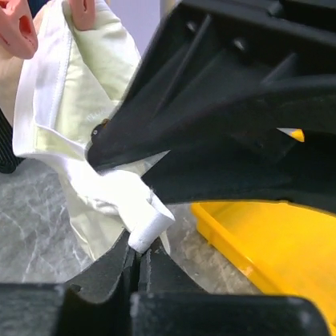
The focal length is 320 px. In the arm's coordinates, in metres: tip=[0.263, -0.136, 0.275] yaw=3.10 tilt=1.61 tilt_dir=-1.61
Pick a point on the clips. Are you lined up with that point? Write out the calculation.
Clips: at (14, 33)
Where the gripper would land, going straight down: (143, 231)
Offset right in the image: about -0.064 m
Offset up in the image: about 0.067 m
Image right, in the arm's axes = (cos(yaw), sin(yaw)) = (cos(3.10), sin(3.10)) = (-0.999, 0.042)
Image up, in the arm's axes = (-sin(yaw), cos(yaw)) = (-0.042, -0.999)
Move = offset right * image right + offset up * image up = -0.064 * (-0.999, 0.042) + 0.067 * (-0.042, -0.999) = (0.061, -0.070) m
Goal = tip + move = (0.263, -0.136) + (0.061, -0.070) = (0.324, -0.206) m
Length of the move = sqrt(0.061^2 + (-0.070)^2) = 0.093 m
Lined up (within 0.02 m)? 0.093 >= 0.02, so no
